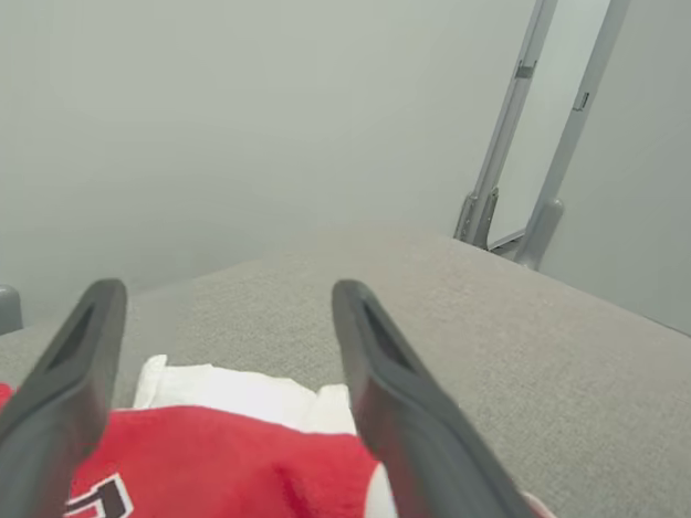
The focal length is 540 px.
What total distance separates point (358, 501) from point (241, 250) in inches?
25.71

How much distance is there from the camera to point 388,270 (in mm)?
523

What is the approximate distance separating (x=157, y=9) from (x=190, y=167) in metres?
0.188

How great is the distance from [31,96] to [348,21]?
0.426m

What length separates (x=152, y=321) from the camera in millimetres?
366

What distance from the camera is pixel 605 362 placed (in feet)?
1.471

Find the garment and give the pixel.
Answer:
(226, 495)

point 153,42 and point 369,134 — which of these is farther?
point 369,134

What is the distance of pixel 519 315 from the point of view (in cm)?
49.2

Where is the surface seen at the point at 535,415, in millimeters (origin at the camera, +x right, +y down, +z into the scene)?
(116, 98, 360)

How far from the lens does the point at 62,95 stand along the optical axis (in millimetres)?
505

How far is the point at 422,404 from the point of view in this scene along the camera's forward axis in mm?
79

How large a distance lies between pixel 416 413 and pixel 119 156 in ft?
1.910

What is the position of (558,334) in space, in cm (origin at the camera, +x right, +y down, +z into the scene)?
(17.0, 6.2, 47.3)

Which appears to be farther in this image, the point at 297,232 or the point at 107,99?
the point at 297,232

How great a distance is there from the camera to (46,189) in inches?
21.00

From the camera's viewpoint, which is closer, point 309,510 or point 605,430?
point 309,510

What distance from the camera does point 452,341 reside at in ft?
1.380
